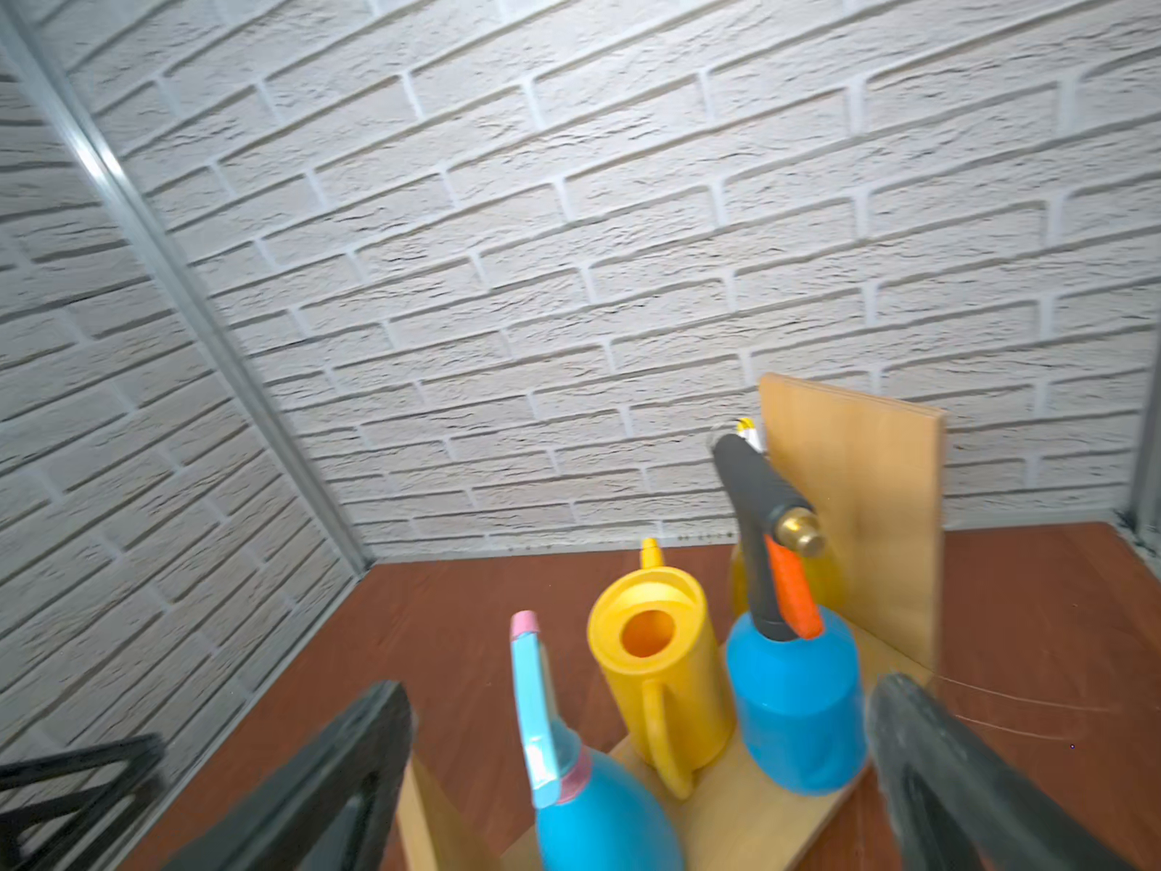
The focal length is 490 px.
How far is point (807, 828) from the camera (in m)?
0.346
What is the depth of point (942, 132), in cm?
47.1
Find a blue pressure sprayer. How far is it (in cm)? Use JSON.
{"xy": [603, 824], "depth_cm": 27.0}
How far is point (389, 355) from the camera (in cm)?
72.9
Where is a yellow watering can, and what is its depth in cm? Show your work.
Location: (651, 636)
Edges: (611, 693), (717, 646)
Size in pixels = sqrt((717 - 611)^2 + (693 - 646)^2) = 116 px
True size: about 8.5 cm
Depth = focal length * true size / size in pixels = 490 * 8.5 / 116 = 35.9 cm
